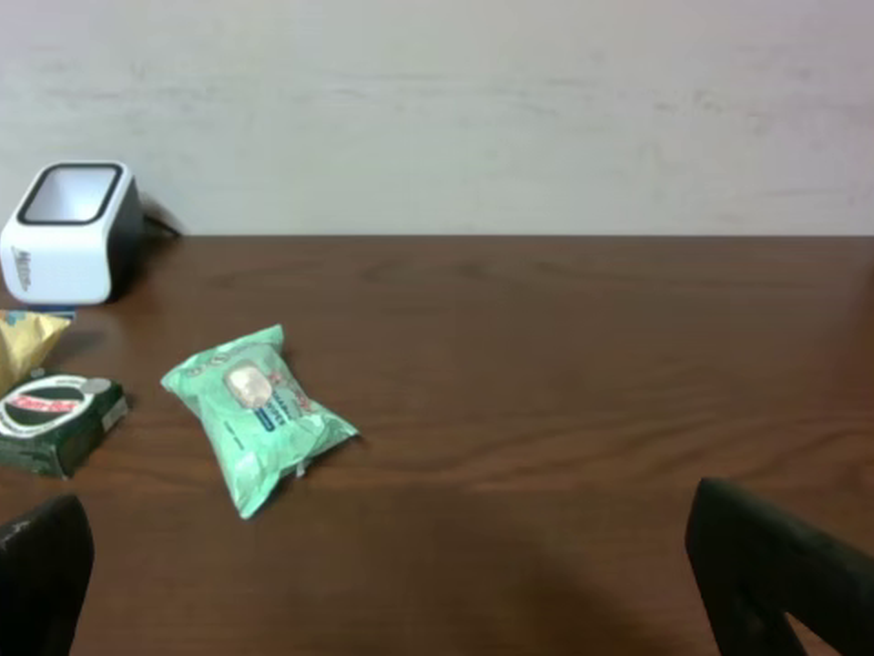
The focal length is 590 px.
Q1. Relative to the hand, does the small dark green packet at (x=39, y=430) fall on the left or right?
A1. left

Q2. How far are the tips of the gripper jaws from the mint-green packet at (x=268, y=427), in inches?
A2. 8.9 inches

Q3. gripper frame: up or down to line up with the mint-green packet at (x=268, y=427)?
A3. down

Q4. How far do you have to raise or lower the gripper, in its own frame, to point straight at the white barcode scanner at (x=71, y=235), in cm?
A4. 5.6 centimeters down

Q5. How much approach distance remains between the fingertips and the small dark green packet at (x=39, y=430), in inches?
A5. 7.6 inches

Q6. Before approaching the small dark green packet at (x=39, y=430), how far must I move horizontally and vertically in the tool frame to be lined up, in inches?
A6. 7.2 inches to the left; 4.4 inches down

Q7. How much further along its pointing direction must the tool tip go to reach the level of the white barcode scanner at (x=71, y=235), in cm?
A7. 37.4 centimeters

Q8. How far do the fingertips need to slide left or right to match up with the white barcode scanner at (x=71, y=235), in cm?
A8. 24.0 centimeters to the left

